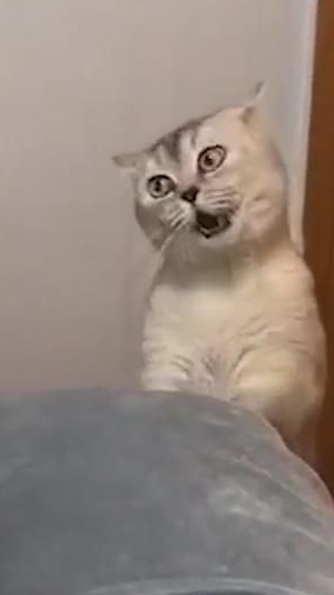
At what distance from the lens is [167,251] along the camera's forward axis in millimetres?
1498

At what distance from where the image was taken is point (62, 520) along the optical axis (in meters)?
1.15

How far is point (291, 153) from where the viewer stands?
5.96 ft

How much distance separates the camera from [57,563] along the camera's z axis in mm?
1104

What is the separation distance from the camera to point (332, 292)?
1860 millimetres

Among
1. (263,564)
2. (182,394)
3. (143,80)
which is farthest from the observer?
(143,80)

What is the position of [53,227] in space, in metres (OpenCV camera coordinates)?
(-0.13, -0.08, 1.76)

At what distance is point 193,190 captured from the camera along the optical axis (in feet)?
4.75

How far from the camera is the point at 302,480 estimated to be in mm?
1238

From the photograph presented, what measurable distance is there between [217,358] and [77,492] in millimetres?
367

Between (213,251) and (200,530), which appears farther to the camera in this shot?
(213,251)

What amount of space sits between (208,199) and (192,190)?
0.02m

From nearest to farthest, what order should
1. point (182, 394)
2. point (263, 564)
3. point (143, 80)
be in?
point (263, 564)
point (182, 394)
point (143, 80)

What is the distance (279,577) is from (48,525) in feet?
0.60

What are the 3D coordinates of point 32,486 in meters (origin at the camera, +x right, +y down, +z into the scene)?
(-0.10, 0.14, 1.19)

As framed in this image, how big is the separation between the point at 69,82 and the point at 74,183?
0.11 metres

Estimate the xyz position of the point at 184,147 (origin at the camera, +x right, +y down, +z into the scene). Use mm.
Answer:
(16, -140, 1464)

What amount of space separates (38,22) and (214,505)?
0.71m

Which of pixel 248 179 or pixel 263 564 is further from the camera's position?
pixel 248 179

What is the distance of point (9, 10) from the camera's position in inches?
65.7

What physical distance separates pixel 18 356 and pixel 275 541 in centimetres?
76

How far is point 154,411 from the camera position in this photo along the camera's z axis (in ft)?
4.18

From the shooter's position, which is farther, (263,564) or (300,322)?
(300,322)
